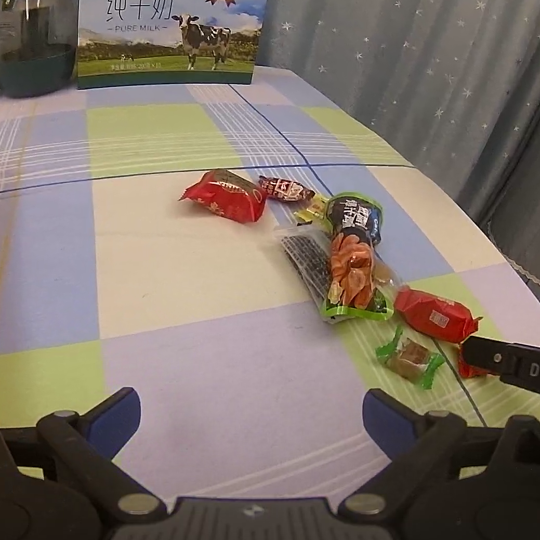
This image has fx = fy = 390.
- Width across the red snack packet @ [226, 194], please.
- 3.6cm
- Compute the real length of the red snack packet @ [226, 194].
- 5.6cm
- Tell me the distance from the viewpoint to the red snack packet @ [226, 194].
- 29.5cm
